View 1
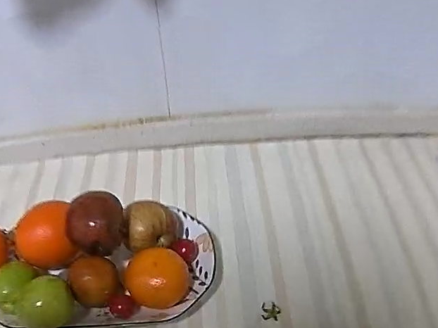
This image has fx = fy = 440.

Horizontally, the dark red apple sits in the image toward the left.
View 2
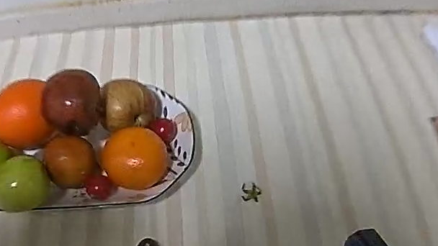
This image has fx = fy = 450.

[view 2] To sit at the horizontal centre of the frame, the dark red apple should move right.
